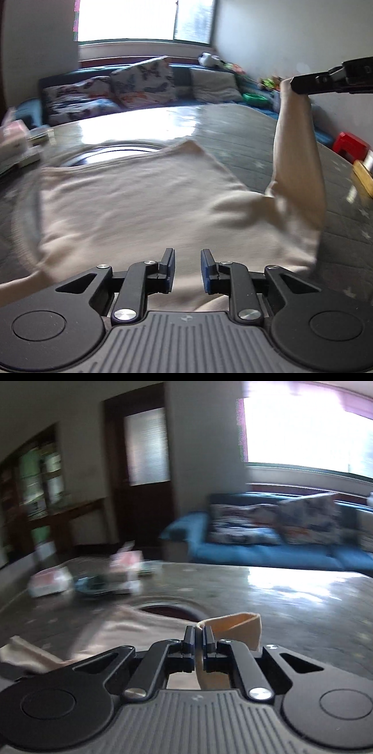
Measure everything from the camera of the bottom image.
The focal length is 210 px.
**Point 305,551 is how far from the camera?**
roughly 1.46 metres

**How far from the camera would you say the door at 143,476 is?**
roughly 2.48 metres

**Let me check the distance from the blurred boxes at 49,580 to the door at 143,476.**
roughly 2.26 metres

**Tell me how far into the scene the blurred boxes at 49,580 sits, measured from the camera.**
roughly 0.56 metres

**Checking: how far is point 161,457 from my camera right now?**
roughly 2.32 metres

**quick check: point 110,525 or point 208,544 closer to cam?**
point 208,544

